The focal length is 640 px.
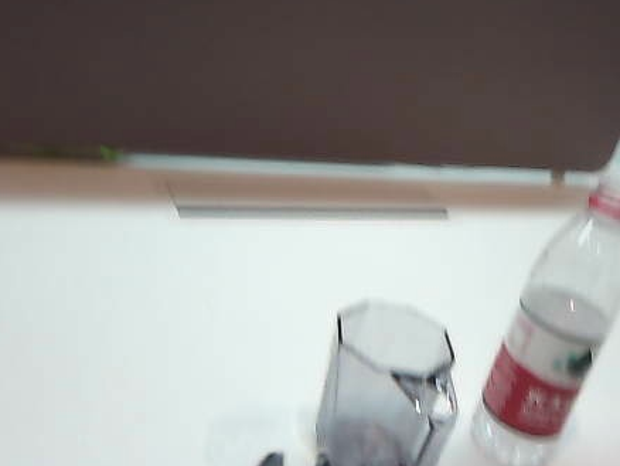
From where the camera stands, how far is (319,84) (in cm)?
84.9

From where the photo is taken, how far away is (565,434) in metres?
0.51

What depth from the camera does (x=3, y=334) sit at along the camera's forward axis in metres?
0.51

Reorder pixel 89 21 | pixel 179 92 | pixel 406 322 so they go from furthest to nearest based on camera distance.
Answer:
pixel 179 92 → pixel 89 21 → pixel 406 322

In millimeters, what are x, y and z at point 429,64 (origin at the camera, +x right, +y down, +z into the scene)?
(167, -236, 885)

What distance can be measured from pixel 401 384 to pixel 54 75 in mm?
564

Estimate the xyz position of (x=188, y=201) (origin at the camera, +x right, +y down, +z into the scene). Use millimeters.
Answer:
(-142, -37, 769)

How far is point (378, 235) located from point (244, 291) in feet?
0.74

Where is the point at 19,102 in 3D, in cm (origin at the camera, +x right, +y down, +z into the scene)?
(-32.4, -14.6, 74.9)

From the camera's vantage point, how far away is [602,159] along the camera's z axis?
43.13 inches

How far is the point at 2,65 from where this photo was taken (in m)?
0.72

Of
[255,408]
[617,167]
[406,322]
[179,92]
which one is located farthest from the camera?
[617,167]

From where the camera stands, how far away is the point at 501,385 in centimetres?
45.6

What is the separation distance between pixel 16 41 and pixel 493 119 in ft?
2.13

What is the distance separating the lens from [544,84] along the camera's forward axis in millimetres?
967

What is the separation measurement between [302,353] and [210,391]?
90mm

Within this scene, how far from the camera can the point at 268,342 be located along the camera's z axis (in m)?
0.56

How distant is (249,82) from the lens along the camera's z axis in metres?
0.82

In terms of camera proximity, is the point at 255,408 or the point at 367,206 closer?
the point at 255,408

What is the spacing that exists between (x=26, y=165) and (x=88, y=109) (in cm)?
9.6

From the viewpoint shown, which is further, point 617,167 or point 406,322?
point 617,167

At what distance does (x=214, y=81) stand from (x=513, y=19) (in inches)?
16.93

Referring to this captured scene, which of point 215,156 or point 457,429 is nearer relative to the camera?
point 457,429
